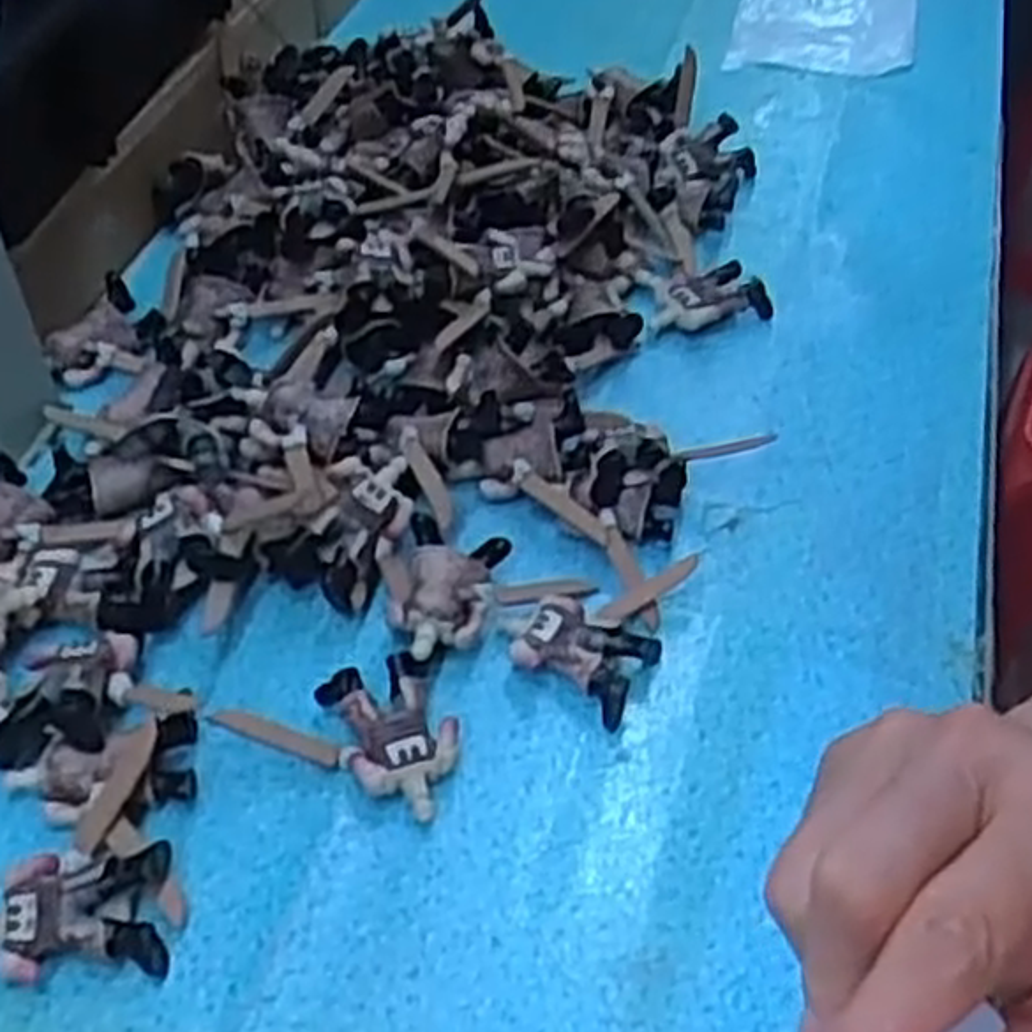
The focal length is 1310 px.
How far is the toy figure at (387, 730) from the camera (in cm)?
44.7
